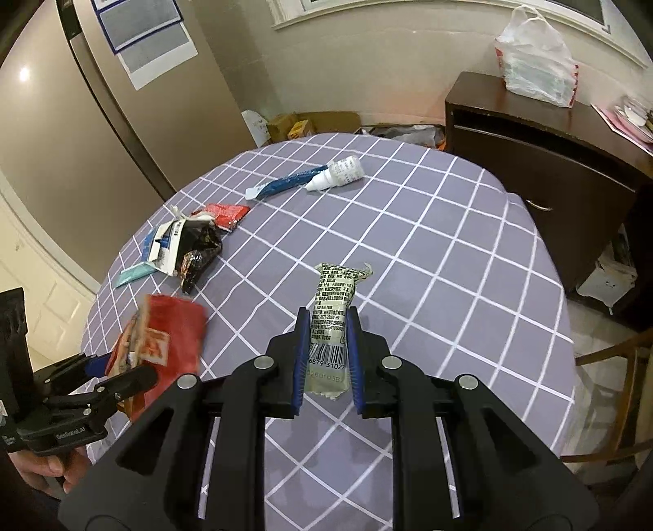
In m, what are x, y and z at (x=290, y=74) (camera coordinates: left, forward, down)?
(0.197, 1.073, -0.927)

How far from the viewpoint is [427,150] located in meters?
0.253

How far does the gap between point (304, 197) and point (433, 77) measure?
89.7 centimetres

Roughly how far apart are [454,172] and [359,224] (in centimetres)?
11.4

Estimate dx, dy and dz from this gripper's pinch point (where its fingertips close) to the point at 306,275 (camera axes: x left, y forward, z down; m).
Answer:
(0.018, 0.067, -0.018)

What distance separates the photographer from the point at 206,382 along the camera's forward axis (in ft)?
0.230

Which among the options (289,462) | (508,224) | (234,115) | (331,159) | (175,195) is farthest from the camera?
(234,115)

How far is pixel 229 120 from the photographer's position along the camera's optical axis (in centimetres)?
91.0

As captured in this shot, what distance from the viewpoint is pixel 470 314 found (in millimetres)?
141

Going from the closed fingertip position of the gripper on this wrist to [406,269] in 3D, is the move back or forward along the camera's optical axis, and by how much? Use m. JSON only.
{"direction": "forward", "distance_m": 0.046}

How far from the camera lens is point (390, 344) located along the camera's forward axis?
146mm

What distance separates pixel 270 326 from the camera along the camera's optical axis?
0.176 m

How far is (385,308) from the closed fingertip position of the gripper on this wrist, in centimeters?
5.0

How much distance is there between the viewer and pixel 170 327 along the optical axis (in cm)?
17.0

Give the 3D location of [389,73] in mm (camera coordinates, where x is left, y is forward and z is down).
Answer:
(-255, 832, -739)

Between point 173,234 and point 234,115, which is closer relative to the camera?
point 173,234

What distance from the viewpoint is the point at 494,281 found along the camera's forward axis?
148mm

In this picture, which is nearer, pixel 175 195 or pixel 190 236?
pixel 190 236

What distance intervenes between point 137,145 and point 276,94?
0.890 meters

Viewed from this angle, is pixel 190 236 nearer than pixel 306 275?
No

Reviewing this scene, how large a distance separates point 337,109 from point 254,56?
593 mm

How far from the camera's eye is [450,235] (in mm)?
182

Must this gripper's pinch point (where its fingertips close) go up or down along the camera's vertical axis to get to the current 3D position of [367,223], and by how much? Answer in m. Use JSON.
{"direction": "up", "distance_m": 0.061}

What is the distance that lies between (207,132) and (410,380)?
106.7cm

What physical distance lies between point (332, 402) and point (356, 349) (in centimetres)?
7.2

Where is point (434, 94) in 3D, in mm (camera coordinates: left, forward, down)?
(-427, 799, -630)

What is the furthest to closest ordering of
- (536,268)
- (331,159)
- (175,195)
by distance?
(175,195) → (331,159) → (536,268)
